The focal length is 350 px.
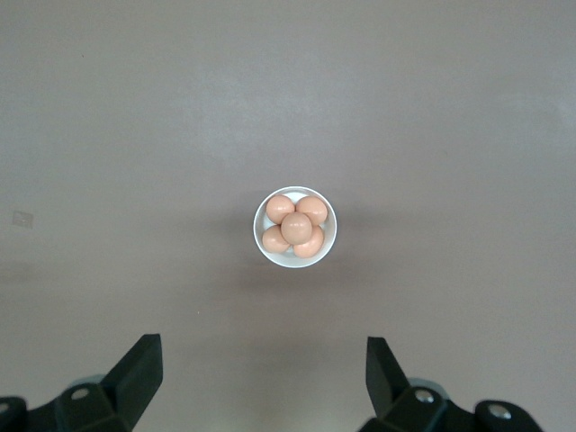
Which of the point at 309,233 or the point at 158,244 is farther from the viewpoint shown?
the point at 158,244

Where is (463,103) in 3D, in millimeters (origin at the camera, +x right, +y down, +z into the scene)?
(266, -175, 530)

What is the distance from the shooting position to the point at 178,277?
0.56 metres

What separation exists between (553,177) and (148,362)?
0.65 m

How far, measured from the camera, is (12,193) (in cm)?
52.2

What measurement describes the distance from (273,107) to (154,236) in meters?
0.27

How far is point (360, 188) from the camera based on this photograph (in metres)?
0.55

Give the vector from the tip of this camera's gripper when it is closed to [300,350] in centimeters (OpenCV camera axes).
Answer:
(2.8, 16.6, 42.5)

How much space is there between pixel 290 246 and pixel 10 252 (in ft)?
1.43

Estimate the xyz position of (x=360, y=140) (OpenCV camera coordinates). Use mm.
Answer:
(108, -117, 533)

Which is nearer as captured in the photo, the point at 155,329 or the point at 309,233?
the point at 309,233

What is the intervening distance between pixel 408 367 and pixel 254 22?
610mm

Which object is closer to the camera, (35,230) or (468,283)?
(35,230)

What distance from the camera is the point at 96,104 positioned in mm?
507

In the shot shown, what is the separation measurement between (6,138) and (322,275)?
52.0cm

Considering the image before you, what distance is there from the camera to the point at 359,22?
0.50 m

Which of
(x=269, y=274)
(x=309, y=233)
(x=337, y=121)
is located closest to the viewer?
(x=309, y=233)

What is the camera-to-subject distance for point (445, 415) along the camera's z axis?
98 mm

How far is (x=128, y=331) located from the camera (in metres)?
0.57

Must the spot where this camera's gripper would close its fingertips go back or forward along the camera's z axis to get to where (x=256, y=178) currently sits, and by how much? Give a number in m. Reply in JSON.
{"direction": "forward", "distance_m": 0.372}

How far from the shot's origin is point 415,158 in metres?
0.54

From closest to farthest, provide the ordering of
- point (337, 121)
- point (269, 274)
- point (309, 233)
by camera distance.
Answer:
1. point (309, 233)
2. point (337, 121)
3. point (269, 274)

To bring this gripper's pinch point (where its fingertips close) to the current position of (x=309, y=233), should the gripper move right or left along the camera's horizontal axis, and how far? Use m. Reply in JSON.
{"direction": "right", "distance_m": 0.037}

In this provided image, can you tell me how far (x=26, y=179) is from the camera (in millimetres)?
520

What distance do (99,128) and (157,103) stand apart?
0.09 metres

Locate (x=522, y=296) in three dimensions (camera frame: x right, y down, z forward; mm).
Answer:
(397, 135, 590)

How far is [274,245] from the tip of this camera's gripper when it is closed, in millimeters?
338
